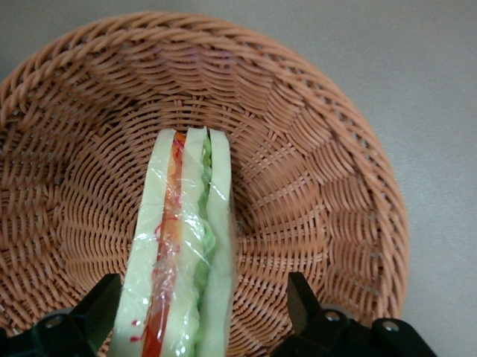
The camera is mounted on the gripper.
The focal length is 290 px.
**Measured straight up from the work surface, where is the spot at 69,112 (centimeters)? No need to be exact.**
Relative to the work surface, the height of the spot at 69,112 is 3 centimetres.

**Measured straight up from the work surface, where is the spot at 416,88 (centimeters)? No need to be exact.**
The spot at 416,88 is 0 centimetres above the work surface.

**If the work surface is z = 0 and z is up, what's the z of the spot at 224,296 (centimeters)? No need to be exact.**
The spot at 224,296 is 10 centimetres above the work surface.

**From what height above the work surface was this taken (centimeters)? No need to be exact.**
The lens's height over the work surface is 21 centimetres.

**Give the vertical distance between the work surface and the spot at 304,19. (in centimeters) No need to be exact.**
The spot at 304,19 is 0 centimetres above the work surface.

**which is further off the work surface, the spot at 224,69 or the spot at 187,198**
The one that's higher is the spot at 187,198.

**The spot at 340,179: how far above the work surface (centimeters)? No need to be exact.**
Measured up from the work surface, the spot at 340,179 is at 3 centimetres.

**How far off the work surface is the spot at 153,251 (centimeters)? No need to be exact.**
Measured up from the work surface, the spot at 153,251 is at 10 centimetres.

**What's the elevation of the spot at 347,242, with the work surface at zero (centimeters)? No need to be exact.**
Measured up from the work surface, the spot at 347,242 is at 3 centimetres.

